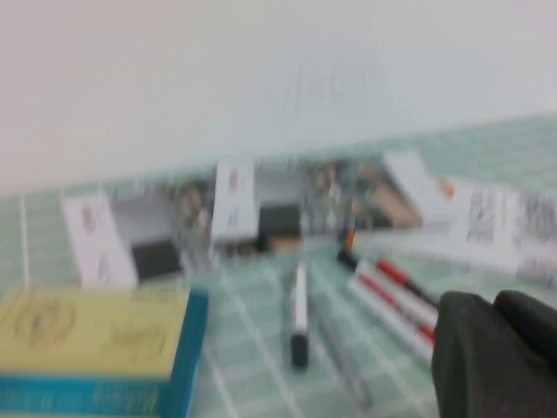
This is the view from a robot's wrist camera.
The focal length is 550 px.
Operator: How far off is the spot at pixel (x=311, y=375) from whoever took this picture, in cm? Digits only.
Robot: 46.4
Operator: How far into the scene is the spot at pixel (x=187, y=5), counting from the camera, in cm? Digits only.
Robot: 66.0
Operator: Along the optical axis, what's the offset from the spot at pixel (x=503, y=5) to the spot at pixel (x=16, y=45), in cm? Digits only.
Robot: -22.1
